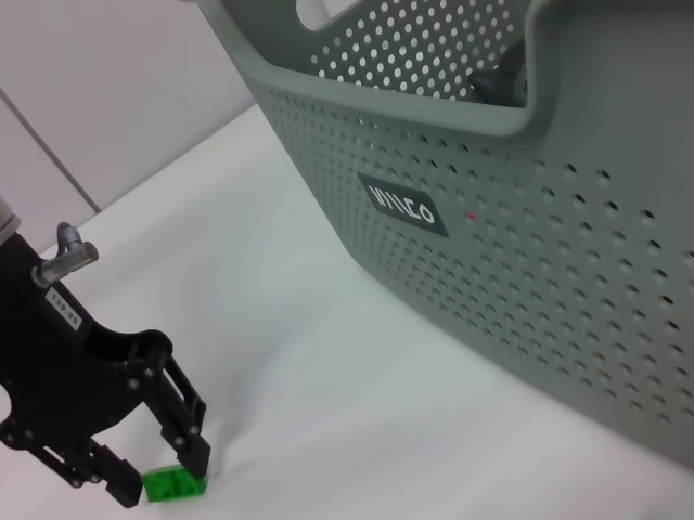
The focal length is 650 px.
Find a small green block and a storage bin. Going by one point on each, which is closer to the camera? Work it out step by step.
Small green block: at (175, 483), depth ≈ 34.5 cm
Storage bin: at (563, 248), depth ≈ 19.9 cm
Depths: 19.9 < 34.5
Closer: storage bin
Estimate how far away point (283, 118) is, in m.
0.336
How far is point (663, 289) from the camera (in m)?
0.177
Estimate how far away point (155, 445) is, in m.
0.391
